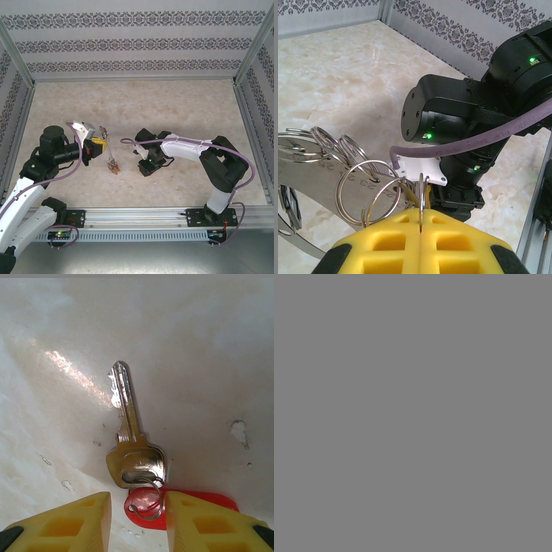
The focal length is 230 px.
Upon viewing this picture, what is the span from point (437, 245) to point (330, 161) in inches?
3.90

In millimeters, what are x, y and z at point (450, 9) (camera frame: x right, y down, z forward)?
(119, -421, 740)

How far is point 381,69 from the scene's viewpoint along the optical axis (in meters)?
0.62

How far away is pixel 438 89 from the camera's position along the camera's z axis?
203 mm

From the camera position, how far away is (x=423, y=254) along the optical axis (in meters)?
0.06

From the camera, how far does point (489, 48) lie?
73.0 cm

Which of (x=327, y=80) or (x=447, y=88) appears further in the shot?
(x=327, y=80)

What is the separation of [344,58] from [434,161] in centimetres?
44.4

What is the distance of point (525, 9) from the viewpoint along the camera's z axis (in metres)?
0.62

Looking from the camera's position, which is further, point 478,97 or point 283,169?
point 478,97

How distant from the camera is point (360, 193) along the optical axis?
0.15m

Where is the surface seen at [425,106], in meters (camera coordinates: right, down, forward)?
(0.009, -0.027, 0.200)

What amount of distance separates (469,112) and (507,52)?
0.220 feet

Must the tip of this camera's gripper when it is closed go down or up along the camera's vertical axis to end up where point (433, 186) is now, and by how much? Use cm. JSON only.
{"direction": "down", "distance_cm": 2.7}

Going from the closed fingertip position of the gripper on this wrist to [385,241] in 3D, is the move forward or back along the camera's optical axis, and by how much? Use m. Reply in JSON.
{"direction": "back", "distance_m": 0.020}

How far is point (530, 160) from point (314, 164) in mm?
535

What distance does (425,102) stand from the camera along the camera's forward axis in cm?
19.8

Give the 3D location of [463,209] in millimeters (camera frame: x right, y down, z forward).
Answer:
(61, 91, 281)

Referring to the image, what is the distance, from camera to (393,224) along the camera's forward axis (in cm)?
7.7

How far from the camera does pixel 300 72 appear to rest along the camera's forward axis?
51.1 centimetres

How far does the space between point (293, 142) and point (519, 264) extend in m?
0.14

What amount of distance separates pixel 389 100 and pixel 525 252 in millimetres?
416

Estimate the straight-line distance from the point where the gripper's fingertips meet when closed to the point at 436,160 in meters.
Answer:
0.21

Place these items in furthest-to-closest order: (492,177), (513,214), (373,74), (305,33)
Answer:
(305,33), (373,74), (492,177), (513,214)

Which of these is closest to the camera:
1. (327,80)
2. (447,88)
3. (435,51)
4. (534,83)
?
(534,83)

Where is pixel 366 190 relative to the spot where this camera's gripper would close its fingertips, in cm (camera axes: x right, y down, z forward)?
(-3.5, 0.1, 5.7)

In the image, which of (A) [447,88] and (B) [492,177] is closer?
(A) [447,88]
